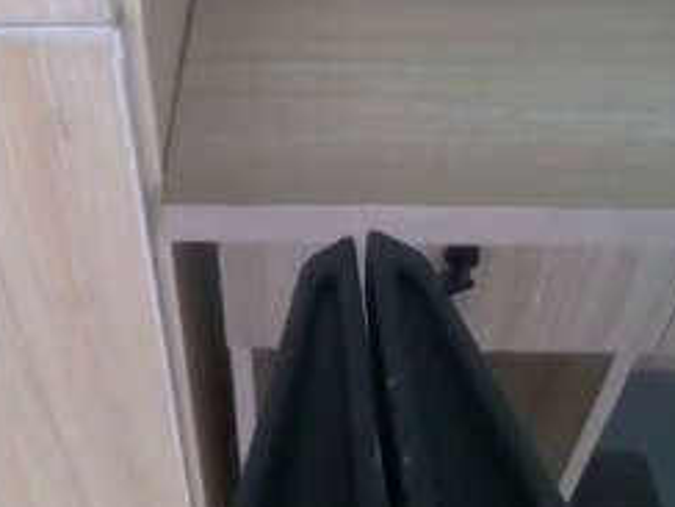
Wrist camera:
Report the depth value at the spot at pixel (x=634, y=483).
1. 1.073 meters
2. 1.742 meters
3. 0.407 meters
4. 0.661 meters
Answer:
1. 1.073 meters
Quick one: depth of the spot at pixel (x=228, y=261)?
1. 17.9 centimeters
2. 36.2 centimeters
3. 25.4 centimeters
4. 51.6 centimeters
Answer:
4. 51.6 centimeters
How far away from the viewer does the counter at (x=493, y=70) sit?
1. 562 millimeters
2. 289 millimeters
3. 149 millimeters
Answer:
1. 562 millimeters
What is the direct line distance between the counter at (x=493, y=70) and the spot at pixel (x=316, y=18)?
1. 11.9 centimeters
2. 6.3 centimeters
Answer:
1. 11.9 centimeters
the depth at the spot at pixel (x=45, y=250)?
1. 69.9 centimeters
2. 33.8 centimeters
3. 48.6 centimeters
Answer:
3. 48.6 centimeters
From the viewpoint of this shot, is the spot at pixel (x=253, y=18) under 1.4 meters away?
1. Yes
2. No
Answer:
1. Yes
